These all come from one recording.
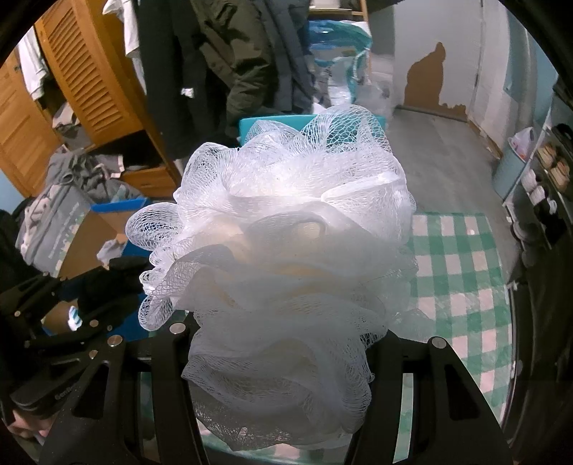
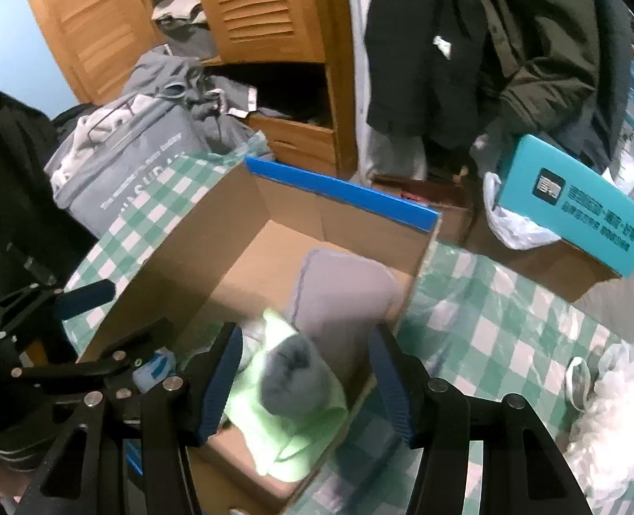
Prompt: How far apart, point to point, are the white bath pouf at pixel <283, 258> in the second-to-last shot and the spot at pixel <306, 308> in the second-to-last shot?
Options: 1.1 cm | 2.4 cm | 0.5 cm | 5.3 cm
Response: 2.4 cm

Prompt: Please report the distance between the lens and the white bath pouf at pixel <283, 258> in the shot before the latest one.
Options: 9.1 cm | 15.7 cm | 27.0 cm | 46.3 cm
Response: 9.1 cm

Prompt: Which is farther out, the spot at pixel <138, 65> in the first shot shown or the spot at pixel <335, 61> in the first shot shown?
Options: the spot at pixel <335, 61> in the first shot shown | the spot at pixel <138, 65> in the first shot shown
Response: the spot at pixel <138, 65> in the first shot shown

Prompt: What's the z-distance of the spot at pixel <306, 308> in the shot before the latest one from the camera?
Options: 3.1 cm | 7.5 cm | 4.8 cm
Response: 7.5 cm

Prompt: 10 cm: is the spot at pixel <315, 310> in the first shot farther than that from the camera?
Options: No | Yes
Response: No

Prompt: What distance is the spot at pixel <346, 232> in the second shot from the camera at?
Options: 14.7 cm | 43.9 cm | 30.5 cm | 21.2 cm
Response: 30.5 cm

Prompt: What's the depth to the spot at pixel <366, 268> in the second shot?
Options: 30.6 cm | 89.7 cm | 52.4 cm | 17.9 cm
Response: 30.6 cm

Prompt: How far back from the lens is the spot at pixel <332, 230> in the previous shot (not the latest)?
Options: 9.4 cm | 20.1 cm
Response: 9.4 cm

